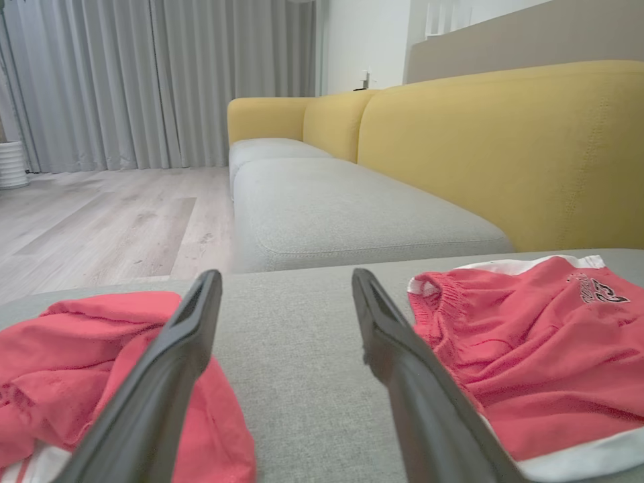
measured depth of the yellow backrest at 527,147 (meters): 0.74
point 428,27 depth from viewpoint (meters): 1.71
range to point 54,175 (meters): 2.86
point 490,115 depth (from camera) (meters): 0.84
point 127,200 depth estimate (meters): 2.10
measured depth of point 209,134 (meters): 3.33
point 518,32 / the yellow backrest at 527,147 distance (meters): 0.65
nearest pick (point 518,32, point 460,351): point 460,351
